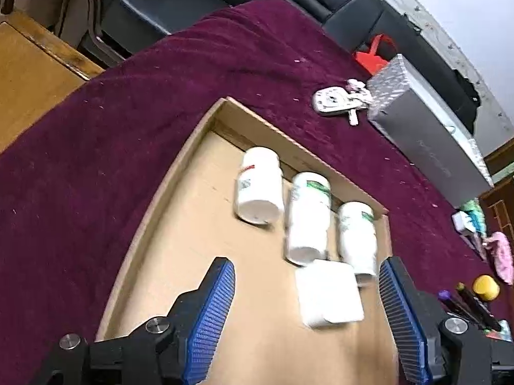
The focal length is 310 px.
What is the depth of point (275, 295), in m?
0.217
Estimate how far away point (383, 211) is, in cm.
31.5
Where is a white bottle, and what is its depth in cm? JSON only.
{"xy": [258, 202], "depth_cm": 21.6}
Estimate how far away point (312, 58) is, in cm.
48.9
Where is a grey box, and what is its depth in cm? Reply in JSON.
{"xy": [408, 111], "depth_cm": 48.5}
